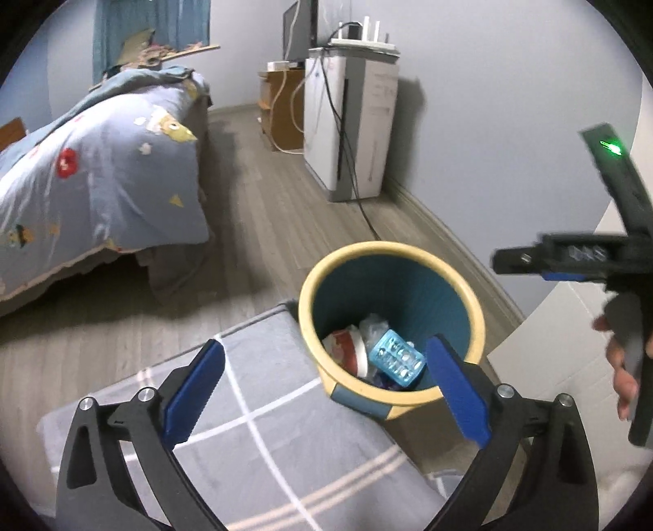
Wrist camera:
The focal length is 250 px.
Which of the spot at pixel x=385, y=313 and the grey checked rug at pixel x=261, y=441 is the camera farther from? Answer: the spot at pixel x=385, y=313
The spot at pixel x=314, y=118 closer than the spot at pixel x=161, y=275? Answer: no
What is the Euclidean distance between the grey checked rug at pixel x=261, y=441 and the spot at pixel x=314, y=118? Round it. Don't use digits. Answer: one hundred four centimetres
how far away is the spot at pixel x=234, y=394 from the camera in this shot
Round it. Don't use digits. Answer: twenty-six centimetres
More than 17 centimetres between the camera and the spot at pixel x=459, y=323? Answer: yes
Can you tell me whether the spot at pixel x=417, y=73 or the spot at pixel x=496, y=192 is closer to the camera? Answer: the spot at pixel x=496, y=192
In three-dimensional space, how far apart are the spot at pixel x=234, y=394 and the spot at pixel x=417, y=73? Round it. Don't use digits. Answer: one hundred one centimetres
